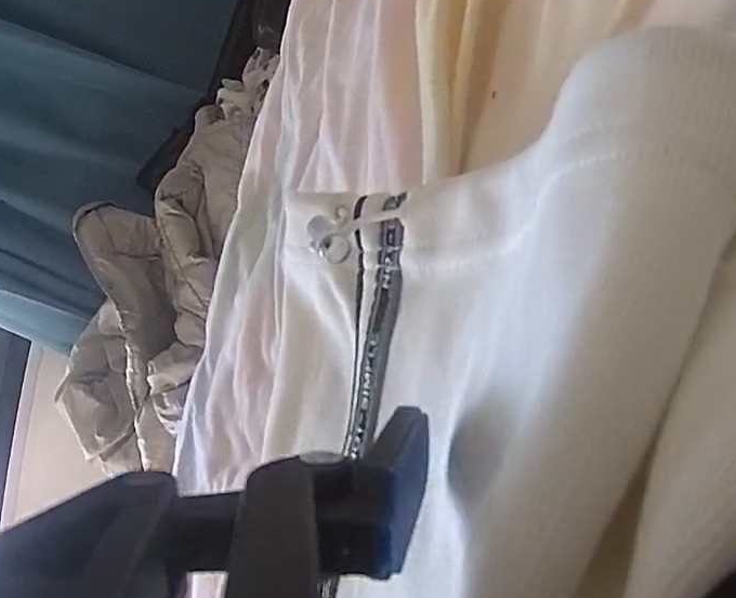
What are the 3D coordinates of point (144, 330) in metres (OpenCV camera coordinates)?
(-0.343, 0.051, 1.205)

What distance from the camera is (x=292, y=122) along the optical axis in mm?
508

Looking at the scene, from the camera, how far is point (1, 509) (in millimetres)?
1654

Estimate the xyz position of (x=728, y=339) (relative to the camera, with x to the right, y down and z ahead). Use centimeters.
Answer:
(3.8, 0.5, 8.1)

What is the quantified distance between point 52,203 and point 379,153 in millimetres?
1366

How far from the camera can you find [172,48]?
1626 millimetres

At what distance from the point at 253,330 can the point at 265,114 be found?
0.628 ft

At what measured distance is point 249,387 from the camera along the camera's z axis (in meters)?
0.477

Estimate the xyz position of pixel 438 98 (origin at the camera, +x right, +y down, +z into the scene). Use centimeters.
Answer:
(2.5, -7.3, 29.0)

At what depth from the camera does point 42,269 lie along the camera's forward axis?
59.67 inches

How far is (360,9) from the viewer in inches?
17.30

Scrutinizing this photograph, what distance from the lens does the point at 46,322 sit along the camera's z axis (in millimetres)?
1508

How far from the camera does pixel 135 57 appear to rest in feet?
5.253

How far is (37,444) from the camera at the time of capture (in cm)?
164.7
